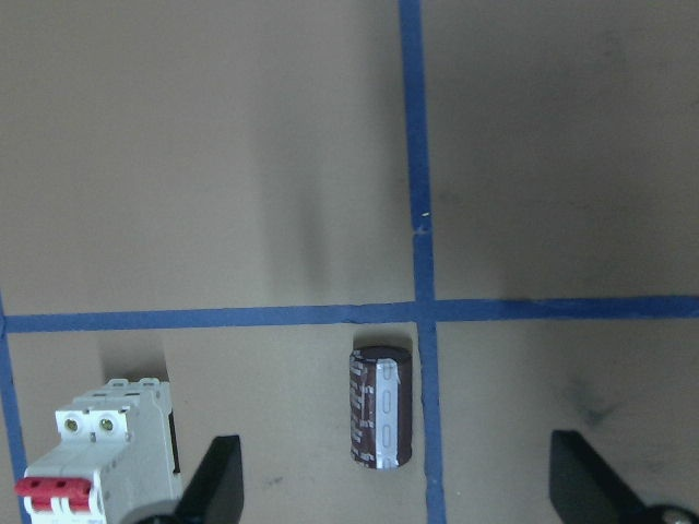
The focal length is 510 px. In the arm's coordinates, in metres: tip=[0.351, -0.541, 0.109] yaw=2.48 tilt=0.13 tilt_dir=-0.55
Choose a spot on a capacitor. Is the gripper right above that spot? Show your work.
Capacitor: pixel (379, 368)
Going straight down, the gripper lands at: (401, 362)
Offset right in the image ≈ -0.010 m
Offset up in the image ≈ -0.002 m
Image right, in the arm's axes = (cos(yaw), sin(yaw)) = (cos(2.48), sin(2.48)) = (-0.789, 0.614)
Image up, in the arm's axes = (-sin(yaw), cos(yaw)) = (-0.614, -0.789)
Move = offset right · image right + offset up · image up = -0.010 · (-0.789, 0.614) + (-0.002) · (-0.614, -0.789) = (0.009, -0.005) m
New position = tip + move = (0.351, -0.541) + (0.009, -0.005) = (0.360, -0.546) m
Length of the move = √(0.009² + (-0.005)²) = 0.010 m
Lined up (within 0.02 m)? 0.010 < 0.02, so yes
